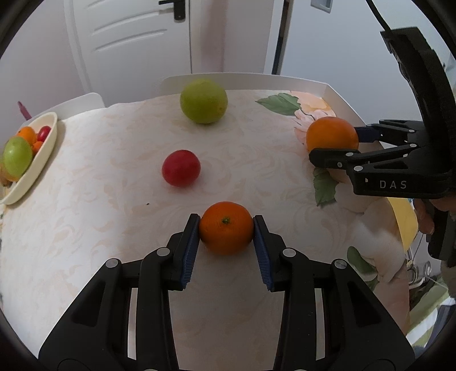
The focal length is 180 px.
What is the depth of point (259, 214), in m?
0.138
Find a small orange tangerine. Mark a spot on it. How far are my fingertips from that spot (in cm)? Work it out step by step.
Where the fingertips would meet: at (226, 220), depth ≈ 13.1 cm
Small orange tangerine: at (226, 227), depth ≈ 10.2 cm
Forward = object depth - fingertip depth = 10.2 - 13.1 = -2.9 cm
Right of the fingertips ≈ 0.0 cm
Down from the fingertips ≈ -0.3 cm
Total distance = √(forward² + right² + down²) = √((-2.9)² + 0.0² + (-0.3)²) = 2.9 cm
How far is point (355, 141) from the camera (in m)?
0.142
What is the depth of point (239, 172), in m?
0.162
